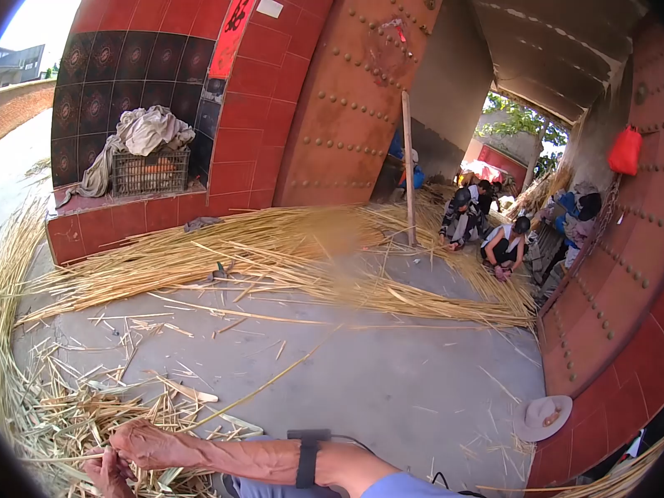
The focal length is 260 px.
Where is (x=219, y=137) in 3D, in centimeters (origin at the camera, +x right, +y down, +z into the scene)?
(-57.0, -55.7, 110.7)

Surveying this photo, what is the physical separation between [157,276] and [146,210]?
33.4cm

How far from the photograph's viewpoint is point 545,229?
211.4cm

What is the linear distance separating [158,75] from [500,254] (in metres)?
2.67

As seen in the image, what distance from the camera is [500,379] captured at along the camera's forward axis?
997mm

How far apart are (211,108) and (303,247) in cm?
93.9

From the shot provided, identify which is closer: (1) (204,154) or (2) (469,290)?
(1) (204,154)

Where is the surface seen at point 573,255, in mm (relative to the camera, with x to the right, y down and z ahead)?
(1893, 82, 1323)

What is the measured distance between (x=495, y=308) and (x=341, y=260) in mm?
1115

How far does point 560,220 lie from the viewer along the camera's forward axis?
61.03 inches

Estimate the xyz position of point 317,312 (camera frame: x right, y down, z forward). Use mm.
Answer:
(-67, 291, 1142)

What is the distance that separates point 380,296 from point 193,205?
3.655ft

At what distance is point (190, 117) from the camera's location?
118.5 centimetres

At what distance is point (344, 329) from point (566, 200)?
227.7 centimetres

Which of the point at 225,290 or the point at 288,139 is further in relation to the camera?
the point at 288,139

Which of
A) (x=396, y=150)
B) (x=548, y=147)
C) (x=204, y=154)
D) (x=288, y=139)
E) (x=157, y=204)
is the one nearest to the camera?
(x=157, y=204)

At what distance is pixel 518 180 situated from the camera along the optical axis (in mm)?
4762

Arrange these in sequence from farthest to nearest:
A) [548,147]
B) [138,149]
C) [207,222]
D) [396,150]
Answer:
1. [548,147]
2. [396,150]
3. [207,222]
4. [138,149]

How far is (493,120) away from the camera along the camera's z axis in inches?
158.59

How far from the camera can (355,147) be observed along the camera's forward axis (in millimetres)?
1829

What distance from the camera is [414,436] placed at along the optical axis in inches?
26.83

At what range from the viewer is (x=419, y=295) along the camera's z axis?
141.7cm

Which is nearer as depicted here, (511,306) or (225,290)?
(225,290)
